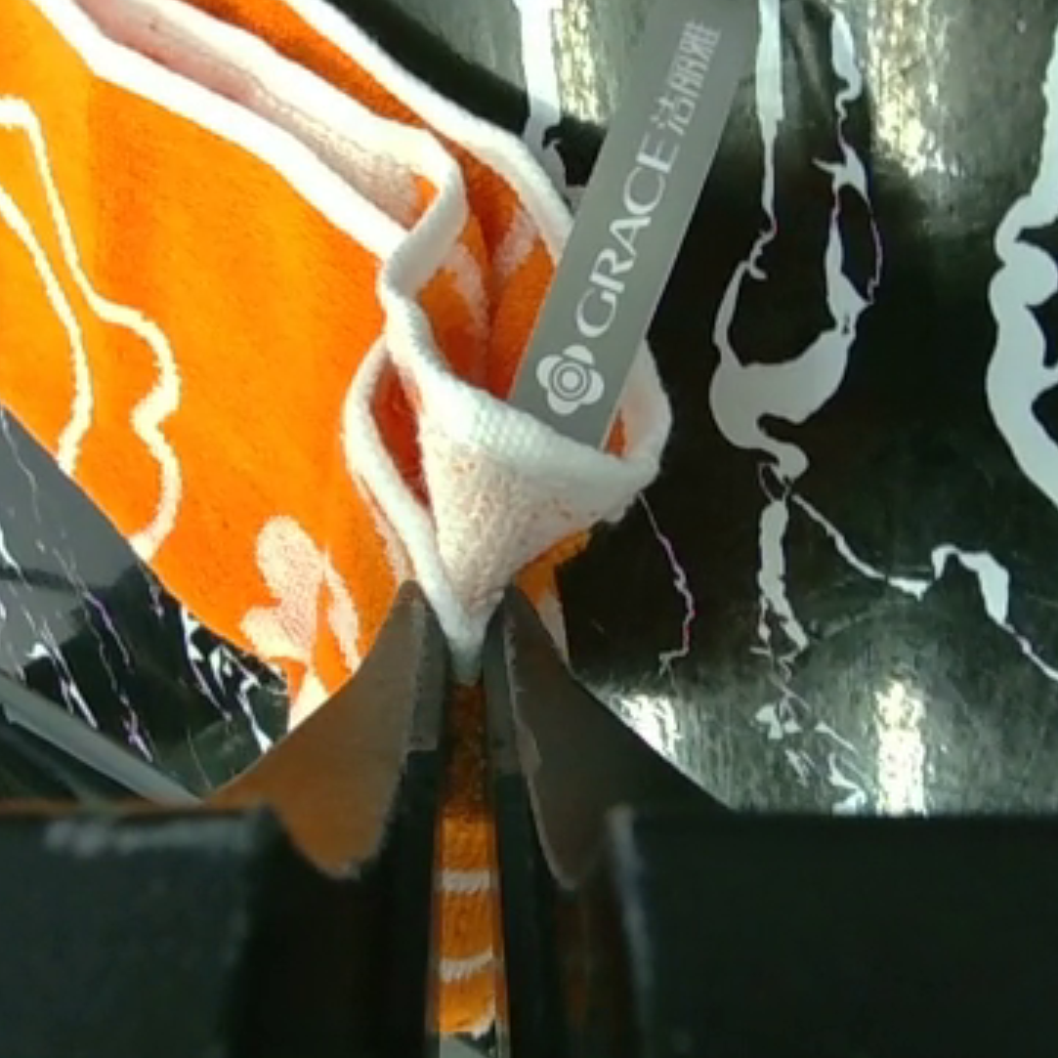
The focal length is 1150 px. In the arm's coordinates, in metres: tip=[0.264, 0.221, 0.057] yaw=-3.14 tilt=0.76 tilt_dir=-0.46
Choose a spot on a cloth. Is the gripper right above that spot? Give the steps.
Cloth: pixel (153, 203)
Where the gripper would land: (666, 458)
Error right in the image ~ -0.096 m
Error up in the image ~ 0.026 m
Image right, in the arm's axes = (cos(yaw), sin(yaw)) = (cos(-3.14), sin(-3.14)) = (-1.000, -0.002)
Image up, in the arm's axes = (-sin(yaw), cos(yaw)) = (0.002, -1.000)
Move = error right * image right + error up * image up = -0.096 * (-1.000, -0.002) + 0.026 * (0.002, -1.000) = (0.096, -0.026) m
Goal = tip + move = (0.264, 0.221) + (0.096, -0.026) = (0.360, 0.195) m
Length of the move = sqrt(0.096**2 + (-0.026)**2) = 0.099 m
Lined up (within 0.02 m)? 0.099 >= 0.02, so no
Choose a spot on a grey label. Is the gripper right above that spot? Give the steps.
Grey label: pixel (693, 48)
Where the gripper would land: (666, 458)
Error right in the image ~ 0.003 m
Error up in the image ~ 0.064 m
Image right, in the arm's axes = (cos(yaw), sin(yaw)) = (cos(-3.14), sin(-3.14)) = (-1.000, -0.002)
Image up, in the arm's axes = (-sin(yaw), cos(yaw)) = (0.002, -1.000)
Move = error right * image right + error up * image up = 0.003 * (-1.000, -0.002) + 0.064 * (0.002, -1.000) = (-0.003, -0.064) m
Goal = tip + move = (0.264, 0.221) + (-0.003, -0.064) = (0.261, 0.157) m
Length of the move = sqrt((-0.003)**2 + (-0.064)**2) = 0.064 m
Lined up (within 0.02 m)? 0.064 >= 0.02, so no
